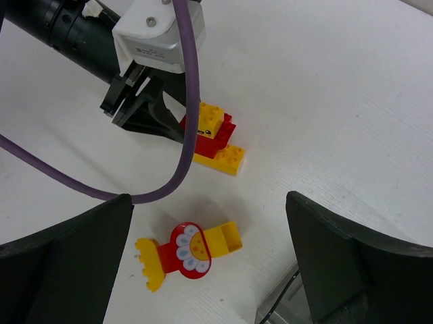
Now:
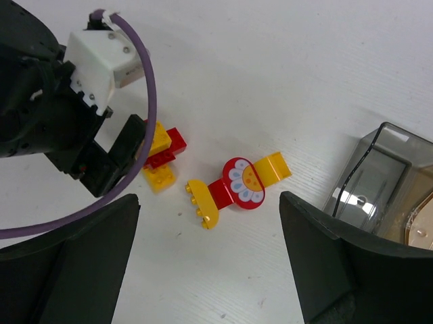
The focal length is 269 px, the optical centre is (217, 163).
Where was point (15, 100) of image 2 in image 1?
moved
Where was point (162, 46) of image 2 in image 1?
hidden
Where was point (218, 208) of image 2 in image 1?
[164, 272]
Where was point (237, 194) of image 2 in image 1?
[182, 261]
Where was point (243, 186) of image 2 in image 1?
[190, 254]
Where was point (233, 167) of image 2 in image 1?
[182, 232]
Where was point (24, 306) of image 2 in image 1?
on the gripper
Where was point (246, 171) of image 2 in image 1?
[195, 238]
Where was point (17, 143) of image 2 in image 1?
moved
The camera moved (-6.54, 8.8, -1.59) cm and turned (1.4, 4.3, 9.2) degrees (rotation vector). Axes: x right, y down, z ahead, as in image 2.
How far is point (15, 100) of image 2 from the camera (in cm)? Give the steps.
In image 1: it moved, so can't triangulate
Depth ≈ 16.6 cm
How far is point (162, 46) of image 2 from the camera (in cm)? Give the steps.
In image 1: hidden, so can't triangulate
Depth ≈ 40.3 cm
